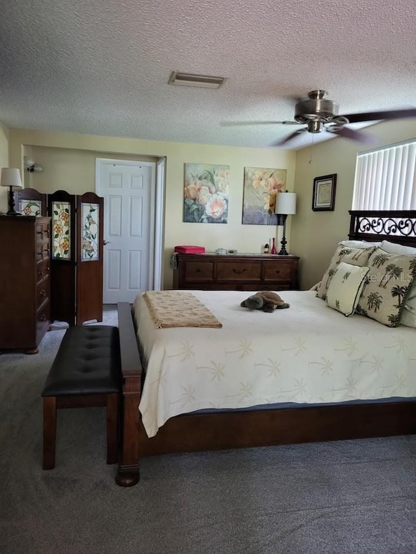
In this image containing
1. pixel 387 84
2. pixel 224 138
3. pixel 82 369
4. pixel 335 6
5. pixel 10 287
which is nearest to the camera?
pixel 335 6

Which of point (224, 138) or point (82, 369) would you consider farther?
point (224, 138)

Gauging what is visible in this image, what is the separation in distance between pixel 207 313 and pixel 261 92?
175 centimetres

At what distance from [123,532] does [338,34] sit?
8.50 feet

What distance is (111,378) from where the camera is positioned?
218 centimetres

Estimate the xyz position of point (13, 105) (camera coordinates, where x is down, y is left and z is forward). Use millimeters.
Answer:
(-1589, 1800, 3846)

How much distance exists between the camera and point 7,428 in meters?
2.57

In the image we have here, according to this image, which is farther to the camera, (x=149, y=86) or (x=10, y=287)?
(x=10, y=287)

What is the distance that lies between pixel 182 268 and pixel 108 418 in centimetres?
300

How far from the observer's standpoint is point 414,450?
249 cm

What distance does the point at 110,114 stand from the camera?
4.05 m

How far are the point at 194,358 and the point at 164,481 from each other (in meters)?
0.64

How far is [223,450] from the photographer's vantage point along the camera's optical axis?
7.86 ft

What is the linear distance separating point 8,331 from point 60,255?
111 cm

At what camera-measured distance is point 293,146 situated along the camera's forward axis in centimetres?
532

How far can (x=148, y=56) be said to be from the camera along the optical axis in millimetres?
2535

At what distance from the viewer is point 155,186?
19.6 ft

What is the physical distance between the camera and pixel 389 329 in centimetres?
256

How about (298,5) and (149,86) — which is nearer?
(298,5)

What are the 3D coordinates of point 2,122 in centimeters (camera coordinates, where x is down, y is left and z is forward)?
(-171, 227, 460)

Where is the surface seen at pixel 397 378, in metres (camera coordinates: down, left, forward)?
(0.60, -1.11, 2.44)

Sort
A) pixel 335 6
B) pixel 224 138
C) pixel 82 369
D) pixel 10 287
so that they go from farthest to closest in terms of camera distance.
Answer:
1. pixel 224 138
2. pixel 10 287
3. pixel 82 369
4. pixel 335 6

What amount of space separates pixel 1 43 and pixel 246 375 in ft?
7.82
